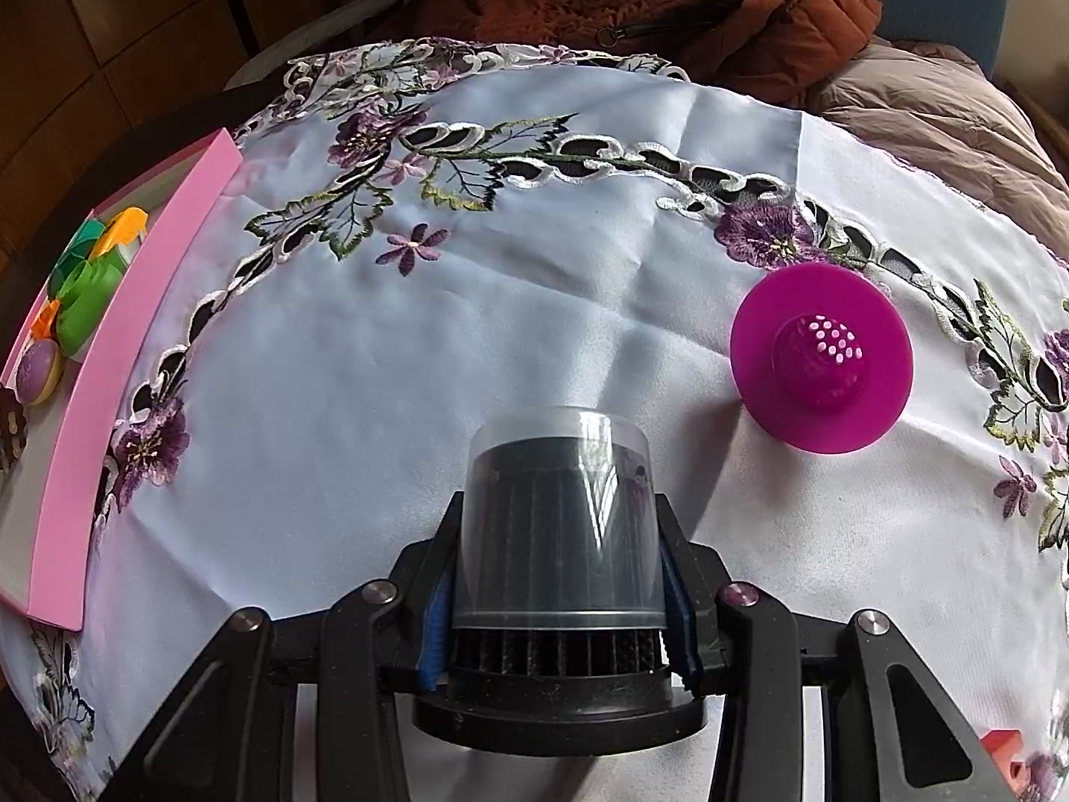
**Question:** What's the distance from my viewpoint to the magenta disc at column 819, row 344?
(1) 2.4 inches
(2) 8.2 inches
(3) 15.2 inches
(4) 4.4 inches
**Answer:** (4) 4.4 inches

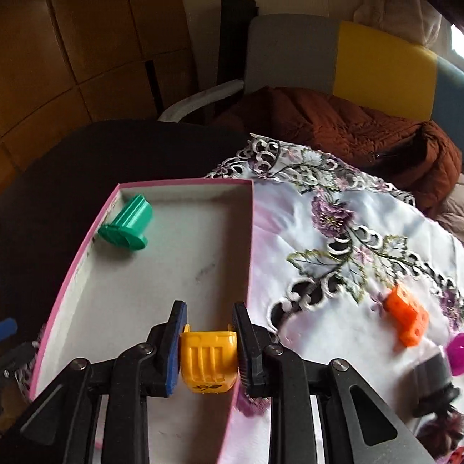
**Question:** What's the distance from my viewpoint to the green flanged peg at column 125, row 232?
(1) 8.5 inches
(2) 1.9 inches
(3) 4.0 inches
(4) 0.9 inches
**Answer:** (1) 8.5 inches

